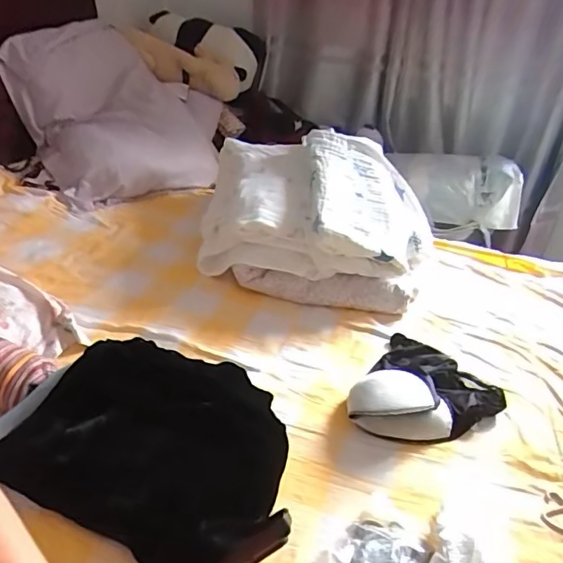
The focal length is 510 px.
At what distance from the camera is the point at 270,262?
100.6cm

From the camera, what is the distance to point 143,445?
600 mm

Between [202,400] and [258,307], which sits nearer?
[202,400]

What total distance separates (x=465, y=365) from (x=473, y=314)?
168mm

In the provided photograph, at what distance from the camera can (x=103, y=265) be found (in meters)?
1.060

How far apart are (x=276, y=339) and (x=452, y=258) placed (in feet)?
1.870

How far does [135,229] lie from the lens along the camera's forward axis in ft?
4.003

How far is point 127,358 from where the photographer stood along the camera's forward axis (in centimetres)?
66.5

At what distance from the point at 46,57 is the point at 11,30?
4.13 inches

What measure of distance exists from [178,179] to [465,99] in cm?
103.7

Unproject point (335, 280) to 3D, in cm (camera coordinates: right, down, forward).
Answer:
(10.7, -0.2, 101.6)

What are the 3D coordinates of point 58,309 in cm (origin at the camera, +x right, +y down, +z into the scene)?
(-35.8, 4.6, 82.6)

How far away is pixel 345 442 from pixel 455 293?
0.504m

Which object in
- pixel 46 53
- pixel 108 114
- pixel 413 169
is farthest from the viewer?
pixel 413 169

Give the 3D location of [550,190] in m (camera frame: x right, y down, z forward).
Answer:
(0.939, -0.316, 1.793)

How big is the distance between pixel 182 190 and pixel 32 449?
888 millimetres

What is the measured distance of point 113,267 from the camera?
1.072 m

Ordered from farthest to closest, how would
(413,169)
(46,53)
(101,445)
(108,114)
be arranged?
(413,169), (108,114), (46,53), (101,445)

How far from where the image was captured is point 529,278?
1.180 meters

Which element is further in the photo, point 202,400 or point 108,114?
point 108,114

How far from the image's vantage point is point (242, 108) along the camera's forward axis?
1724 millimetres

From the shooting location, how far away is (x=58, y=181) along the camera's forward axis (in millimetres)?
1259

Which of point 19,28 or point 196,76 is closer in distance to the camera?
point 19,28
